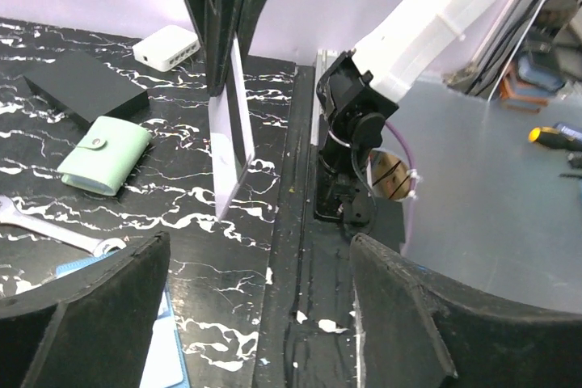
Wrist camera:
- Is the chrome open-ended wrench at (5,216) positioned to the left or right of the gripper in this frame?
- left
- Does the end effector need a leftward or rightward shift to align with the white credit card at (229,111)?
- left
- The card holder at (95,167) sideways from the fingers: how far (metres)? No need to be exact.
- left by 0.20 metres
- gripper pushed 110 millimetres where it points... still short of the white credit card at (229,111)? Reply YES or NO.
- NO
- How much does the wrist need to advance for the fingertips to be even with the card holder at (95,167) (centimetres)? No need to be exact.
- 21 centimetres
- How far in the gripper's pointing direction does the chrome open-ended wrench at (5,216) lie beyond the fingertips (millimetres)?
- 153 millimetres
